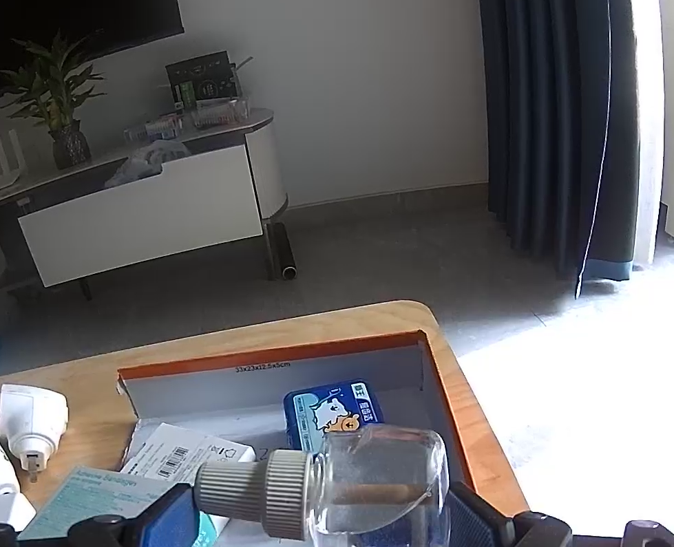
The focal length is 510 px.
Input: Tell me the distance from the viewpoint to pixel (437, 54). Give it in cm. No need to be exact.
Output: 145
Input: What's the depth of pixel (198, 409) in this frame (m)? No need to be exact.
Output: 0.36
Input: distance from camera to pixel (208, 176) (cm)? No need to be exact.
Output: 113
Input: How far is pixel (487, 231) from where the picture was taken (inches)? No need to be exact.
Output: 59
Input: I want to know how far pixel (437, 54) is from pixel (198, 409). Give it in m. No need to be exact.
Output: 1.40
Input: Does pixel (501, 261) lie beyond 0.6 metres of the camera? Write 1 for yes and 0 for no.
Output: 1
